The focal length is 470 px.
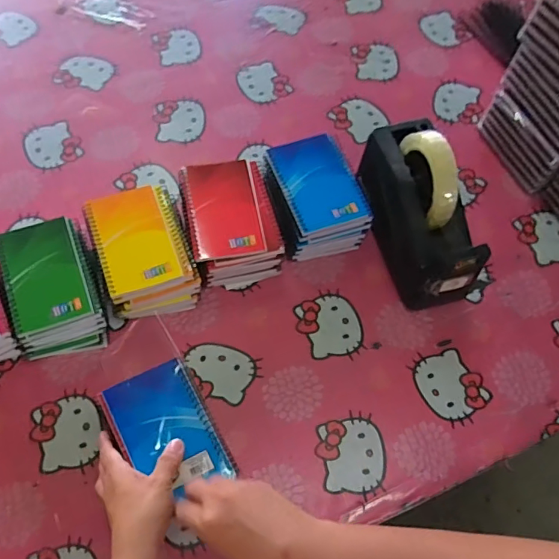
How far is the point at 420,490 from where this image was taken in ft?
1.55

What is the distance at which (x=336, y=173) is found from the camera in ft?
1.95

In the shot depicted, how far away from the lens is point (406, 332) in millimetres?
567

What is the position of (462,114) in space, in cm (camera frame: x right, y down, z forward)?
(26.3, -23.0, 75.8)

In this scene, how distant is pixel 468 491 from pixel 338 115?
3.975 feet

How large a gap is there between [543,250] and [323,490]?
425 millimetres

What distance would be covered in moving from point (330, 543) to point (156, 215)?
39.1 cm

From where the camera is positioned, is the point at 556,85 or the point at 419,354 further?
the point at 556,85

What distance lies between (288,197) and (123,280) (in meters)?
0.22

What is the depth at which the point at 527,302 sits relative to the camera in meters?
0.60

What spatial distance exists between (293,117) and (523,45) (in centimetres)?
29.1

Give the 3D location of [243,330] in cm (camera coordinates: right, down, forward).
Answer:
(-4.3, 6.3, 54.7)

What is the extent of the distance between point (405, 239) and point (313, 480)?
0.954 ft

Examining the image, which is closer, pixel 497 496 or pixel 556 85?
pixel 556 85

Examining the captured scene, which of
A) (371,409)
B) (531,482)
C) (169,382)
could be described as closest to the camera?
(169,382)

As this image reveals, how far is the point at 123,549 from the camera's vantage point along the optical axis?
328 millimetres

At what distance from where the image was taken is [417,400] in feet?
1.73

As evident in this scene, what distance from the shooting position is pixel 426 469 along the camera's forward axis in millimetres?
487

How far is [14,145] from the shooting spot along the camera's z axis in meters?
0.66

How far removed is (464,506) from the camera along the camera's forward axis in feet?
4.54

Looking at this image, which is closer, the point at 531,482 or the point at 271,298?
the point at 271,298

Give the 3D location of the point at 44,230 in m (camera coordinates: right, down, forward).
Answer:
(-0.265, -0.052, 0.528)

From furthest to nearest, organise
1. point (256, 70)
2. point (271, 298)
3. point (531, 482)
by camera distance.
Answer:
point (531, 482) > point (256, 70) > point (271, 298)
